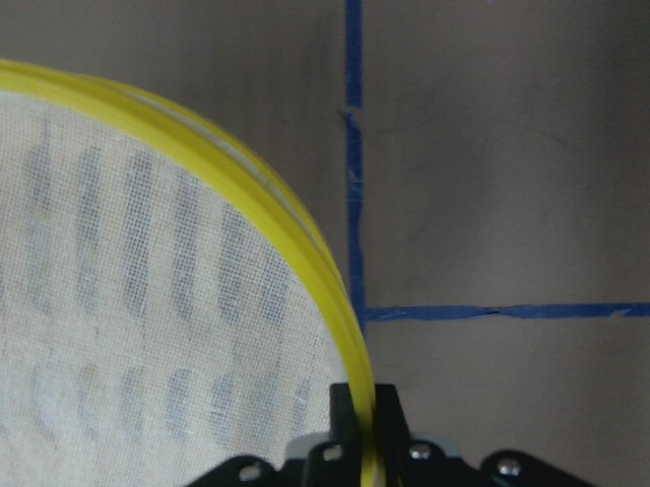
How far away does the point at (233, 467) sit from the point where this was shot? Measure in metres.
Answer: Roughly 0.106 metres.
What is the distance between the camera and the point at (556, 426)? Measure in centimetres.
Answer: I'd say 32.8 centimetres.
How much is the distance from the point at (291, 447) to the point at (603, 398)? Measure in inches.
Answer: About 11.4 inches apart.
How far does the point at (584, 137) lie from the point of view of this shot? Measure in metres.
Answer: About 0.297 metres.
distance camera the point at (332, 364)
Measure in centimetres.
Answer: 16.0 centimetres.
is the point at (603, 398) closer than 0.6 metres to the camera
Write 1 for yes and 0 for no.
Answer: 1
